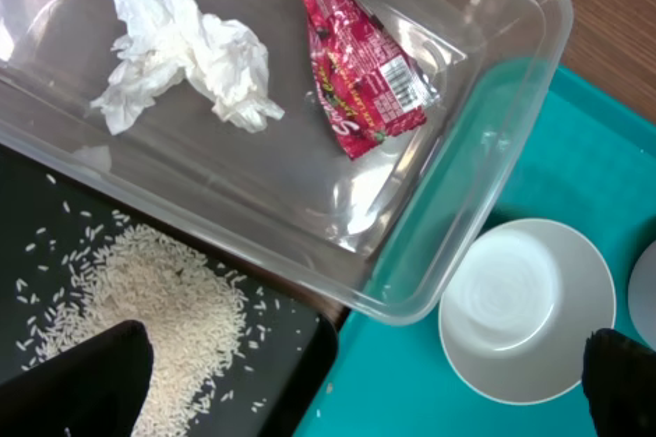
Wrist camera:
Is the white tissue at (180, 45) within a radius of 20 inches around the gripper fingertips? -> Yes
After going 10 inches forward, am I still short of the red snack wrapper at (373, 87)? -> No
lateral offset of the red snack wrapper at (373, 87) from the gripper fingers? Report lengths in inches. -> Right 0.1 inches
How far is the bowl at (528, 302) from where the fingertips are? Report lengths in inches. -> 10.6 inches
